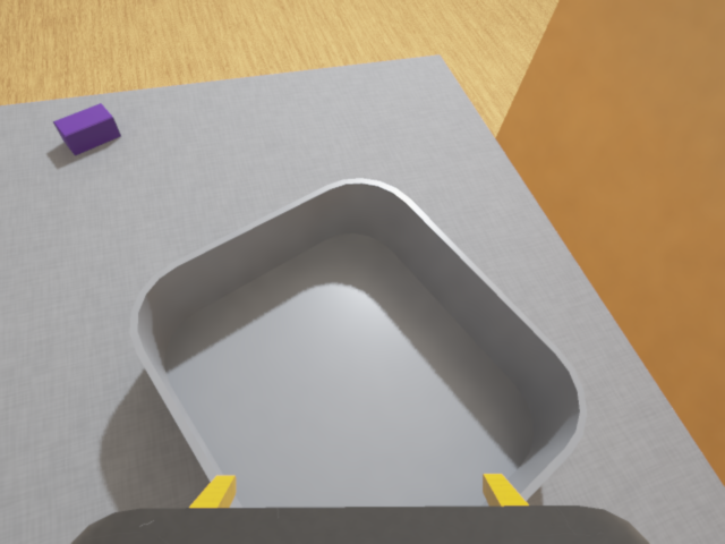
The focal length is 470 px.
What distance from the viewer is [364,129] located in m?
0.641

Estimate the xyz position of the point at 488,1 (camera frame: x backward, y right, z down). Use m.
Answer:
(-2.483, 0.669, -1.430)

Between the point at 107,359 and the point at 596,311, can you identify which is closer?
the point at 107,359

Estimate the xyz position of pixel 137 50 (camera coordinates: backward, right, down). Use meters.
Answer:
(-1.963, -0.941, -0.927)

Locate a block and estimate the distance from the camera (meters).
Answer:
[87, 128], 0.547 meters

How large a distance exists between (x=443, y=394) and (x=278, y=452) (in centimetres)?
16.4

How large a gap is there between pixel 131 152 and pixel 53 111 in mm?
125

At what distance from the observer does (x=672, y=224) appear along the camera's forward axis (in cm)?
65.5

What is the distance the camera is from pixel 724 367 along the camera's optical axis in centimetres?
63.0

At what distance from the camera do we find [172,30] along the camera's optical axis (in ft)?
6.757

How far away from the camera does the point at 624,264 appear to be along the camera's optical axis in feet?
2.460

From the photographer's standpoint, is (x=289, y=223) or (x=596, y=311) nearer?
(x=289, y=223)

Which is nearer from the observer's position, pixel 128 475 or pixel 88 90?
pixel 128 475

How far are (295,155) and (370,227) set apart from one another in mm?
155

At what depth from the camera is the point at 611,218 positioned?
2.475ft

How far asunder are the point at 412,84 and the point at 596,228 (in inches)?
15.32

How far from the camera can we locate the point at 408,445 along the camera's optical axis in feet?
1.401

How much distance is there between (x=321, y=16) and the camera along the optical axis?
2.240m

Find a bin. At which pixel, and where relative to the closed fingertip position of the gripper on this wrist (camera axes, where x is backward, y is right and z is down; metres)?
(354, 360), offset (-0.332, -0.008, 0.029)
